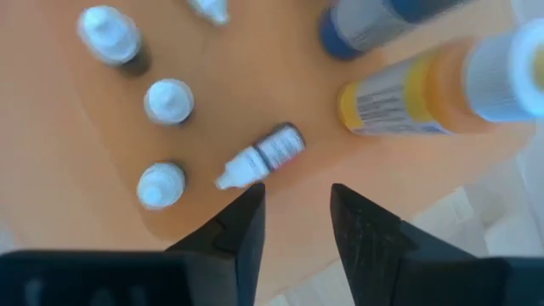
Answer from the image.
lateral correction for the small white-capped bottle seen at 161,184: Left
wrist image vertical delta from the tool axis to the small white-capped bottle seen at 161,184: Up by 0.7 cm
